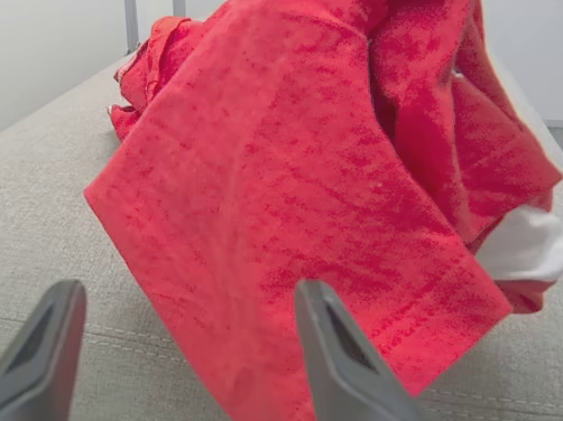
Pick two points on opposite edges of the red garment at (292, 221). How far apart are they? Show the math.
Physical size ~ 13.7 cm
Endpoints: (161, 317), (494, 75)
Size in pixels = sqrt((494 - 161)**2 + (317 - 75)**2) = 412 px
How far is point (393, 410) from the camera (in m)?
0.076
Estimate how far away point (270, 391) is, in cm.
17.0
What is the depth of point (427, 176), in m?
0.152
